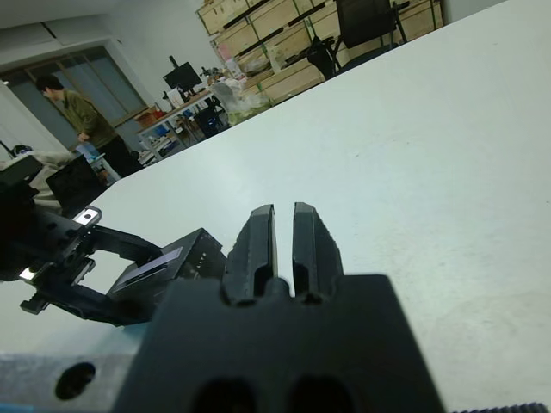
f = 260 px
the surface at (478,157) depth (from camera)	19.1 cm
the surface at (413,156) depth (from camera)	23.0 cm
the surface at (472,360) depth (from camera)	10.5 cm
the surface at (114,309) depth (from camera)	21.5 cm
the surface at (155,74) depth (from camera)	414.8 cm
